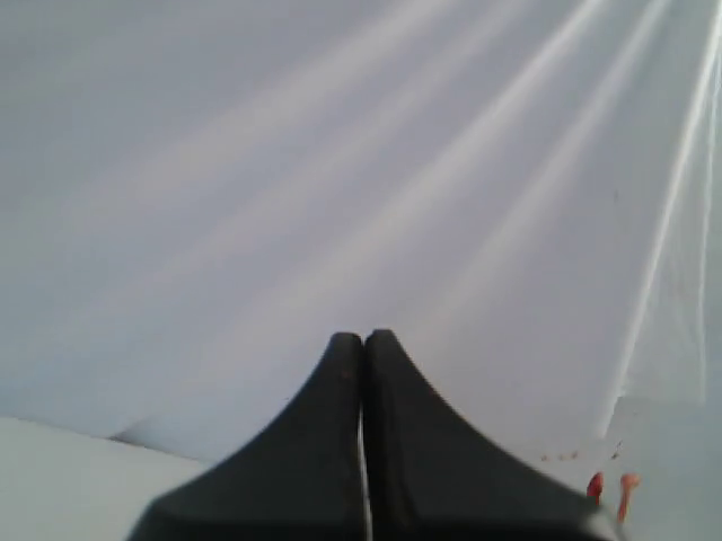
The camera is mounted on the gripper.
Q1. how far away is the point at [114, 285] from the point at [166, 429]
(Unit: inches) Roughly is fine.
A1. ~8 inches.

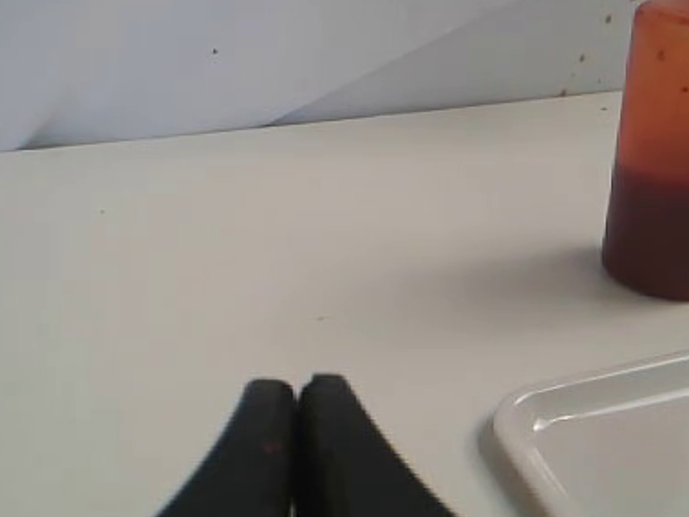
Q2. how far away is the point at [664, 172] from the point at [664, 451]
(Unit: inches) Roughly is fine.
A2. ~6 inches.

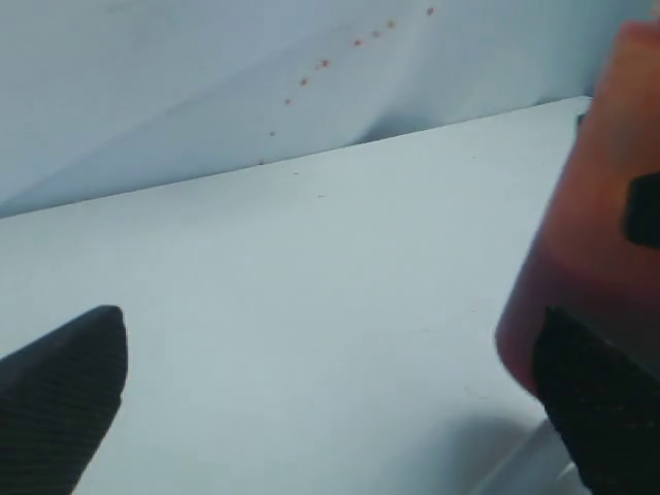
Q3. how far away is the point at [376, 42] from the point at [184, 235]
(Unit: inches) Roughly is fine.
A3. ~12 inches.

